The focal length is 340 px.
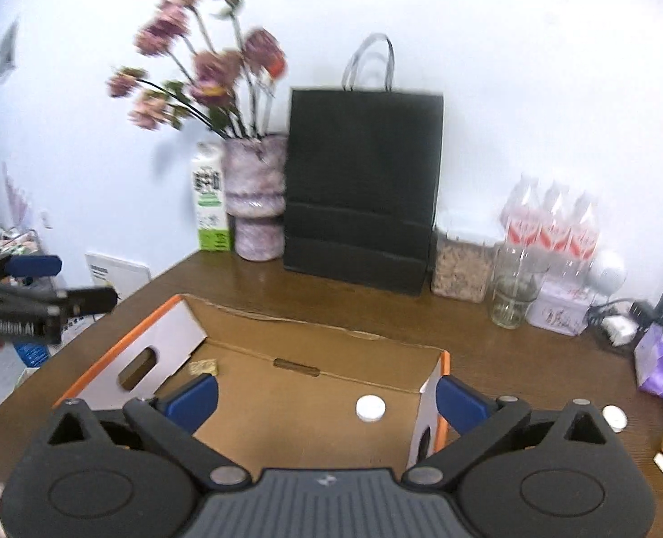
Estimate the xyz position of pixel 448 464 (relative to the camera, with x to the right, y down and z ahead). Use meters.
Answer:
(0.024, 0.039, 0.057)

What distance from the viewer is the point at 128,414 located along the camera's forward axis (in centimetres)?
7.1

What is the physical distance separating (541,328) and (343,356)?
1.141 ft

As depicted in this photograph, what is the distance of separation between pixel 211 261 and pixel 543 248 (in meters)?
0.62

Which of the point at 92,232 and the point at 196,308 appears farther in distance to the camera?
the point at 92,232

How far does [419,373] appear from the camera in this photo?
337mm

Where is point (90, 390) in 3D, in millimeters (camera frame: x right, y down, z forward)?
(-240, 115, 255)

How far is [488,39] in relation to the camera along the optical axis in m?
0.42

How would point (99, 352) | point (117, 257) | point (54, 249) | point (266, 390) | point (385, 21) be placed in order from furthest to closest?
point (54, 249)
point (117, 257)
point (385, 21)
point (99, 352)
point (266, 390)

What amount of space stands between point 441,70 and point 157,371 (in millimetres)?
616

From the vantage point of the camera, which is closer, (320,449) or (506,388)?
(320,449)

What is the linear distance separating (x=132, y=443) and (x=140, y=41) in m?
0.63

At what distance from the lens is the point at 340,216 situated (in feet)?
1.80

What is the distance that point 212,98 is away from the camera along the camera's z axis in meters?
0.44

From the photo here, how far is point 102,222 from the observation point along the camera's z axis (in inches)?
38.45

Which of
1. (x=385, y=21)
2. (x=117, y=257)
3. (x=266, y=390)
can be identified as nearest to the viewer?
(x=266, y=390)

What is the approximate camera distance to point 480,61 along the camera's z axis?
1.465ft

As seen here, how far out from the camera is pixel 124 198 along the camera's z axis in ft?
2.91

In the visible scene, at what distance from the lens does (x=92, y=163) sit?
0.88 m

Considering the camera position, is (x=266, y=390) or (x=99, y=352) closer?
(x=266, y=390)

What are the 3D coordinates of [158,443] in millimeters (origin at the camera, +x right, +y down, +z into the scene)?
(-39, 38, 61)

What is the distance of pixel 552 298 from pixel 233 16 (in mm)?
807

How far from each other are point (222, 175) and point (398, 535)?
66.5 centimetres
